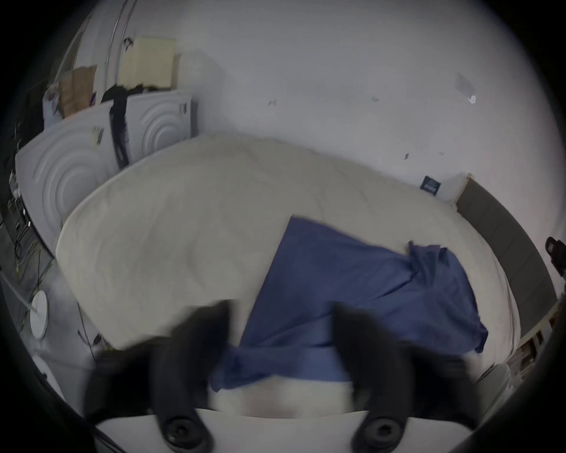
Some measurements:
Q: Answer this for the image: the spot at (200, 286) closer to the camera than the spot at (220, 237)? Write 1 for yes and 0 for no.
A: 1
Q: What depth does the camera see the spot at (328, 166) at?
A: 757 mm
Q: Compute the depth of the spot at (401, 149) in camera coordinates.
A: 873 mm
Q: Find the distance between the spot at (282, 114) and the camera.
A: 947 mm
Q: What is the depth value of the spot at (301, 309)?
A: 231 mm
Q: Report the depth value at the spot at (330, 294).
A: 256 mm
